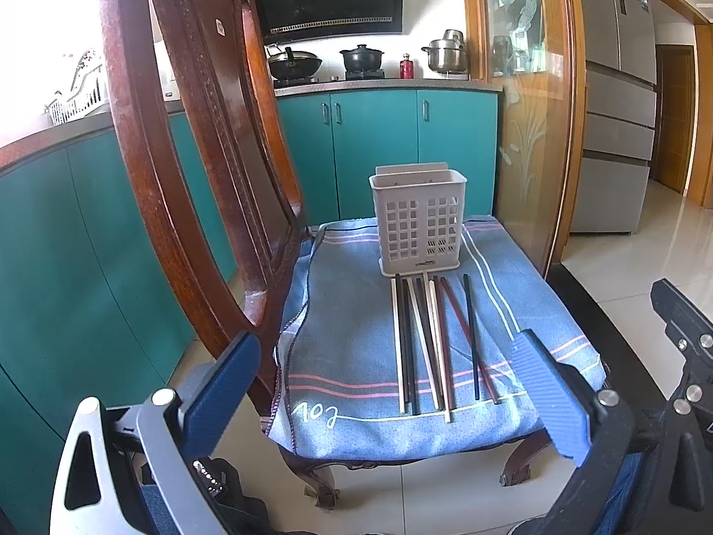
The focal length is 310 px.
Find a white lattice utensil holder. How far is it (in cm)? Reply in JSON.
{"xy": [418, 201], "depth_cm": 45.9}
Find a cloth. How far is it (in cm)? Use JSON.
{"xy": [335, 406], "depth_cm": 28.9}
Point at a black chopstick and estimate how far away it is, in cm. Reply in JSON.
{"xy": [468, 291], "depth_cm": 45.3}
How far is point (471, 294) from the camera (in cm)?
45.9
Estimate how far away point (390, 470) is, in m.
0.596
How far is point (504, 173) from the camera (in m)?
1.492
